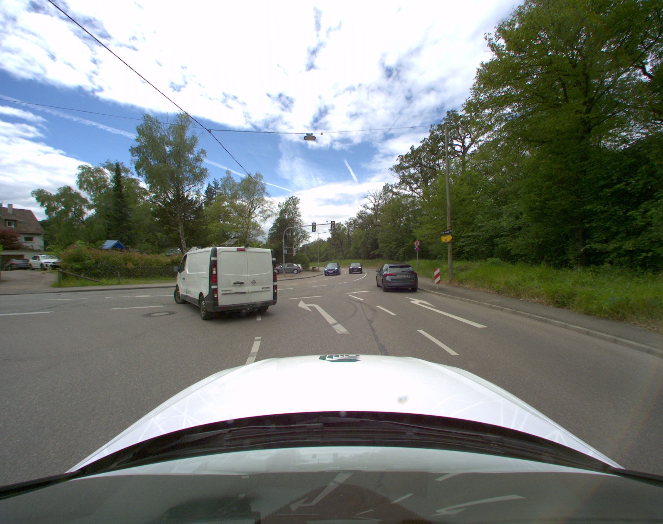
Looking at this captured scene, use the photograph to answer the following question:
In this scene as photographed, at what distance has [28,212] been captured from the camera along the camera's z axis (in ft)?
157

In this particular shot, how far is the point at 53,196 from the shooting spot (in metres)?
34.7

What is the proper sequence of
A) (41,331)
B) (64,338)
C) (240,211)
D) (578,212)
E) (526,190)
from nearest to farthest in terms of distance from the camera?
(64,338) < (41,331) < (578,212) < (526,190) < (240,211)

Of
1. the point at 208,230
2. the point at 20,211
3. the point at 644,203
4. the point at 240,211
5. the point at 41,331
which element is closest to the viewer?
the point at 41,331

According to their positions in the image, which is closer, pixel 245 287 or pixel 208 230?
pixel 245 287

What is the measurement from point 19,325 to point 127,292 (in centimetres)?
803

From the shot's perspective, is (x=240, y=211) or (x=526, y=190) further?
(x=240, y=211)

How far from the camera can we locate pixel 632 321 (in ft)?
17.5

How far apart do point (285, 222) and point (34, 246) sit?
4559cm

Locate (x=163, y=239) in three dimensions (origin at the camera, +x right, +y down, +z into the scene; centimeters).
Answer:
(-1888, -232, 2713)

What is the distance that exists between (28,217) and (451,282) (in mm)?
73452

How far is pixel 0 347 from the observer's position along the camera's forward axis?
4.65 meters

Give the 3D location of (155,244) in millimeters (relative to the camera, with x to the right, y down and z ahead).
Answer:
(-21789, -1869, 29840)

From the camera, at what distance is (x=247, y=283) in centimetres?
642

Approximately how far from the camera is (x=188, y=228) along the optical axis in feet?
102

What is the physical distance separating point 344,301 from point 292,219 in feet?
130

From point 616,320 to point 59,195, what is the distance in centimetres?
5213

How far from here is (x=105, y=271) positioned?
18275 mm

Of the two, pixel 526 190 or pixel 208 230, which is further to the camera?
pixel 208 230

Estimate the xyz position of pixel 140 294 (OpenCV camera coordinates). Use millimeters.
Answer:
(-9685, 1668, 12262)

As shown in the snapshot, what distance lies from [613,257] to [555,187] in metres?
4.14

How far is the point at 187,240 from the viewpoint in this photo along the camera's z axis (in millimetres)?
28880

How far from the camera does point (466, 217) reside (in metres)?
20.2
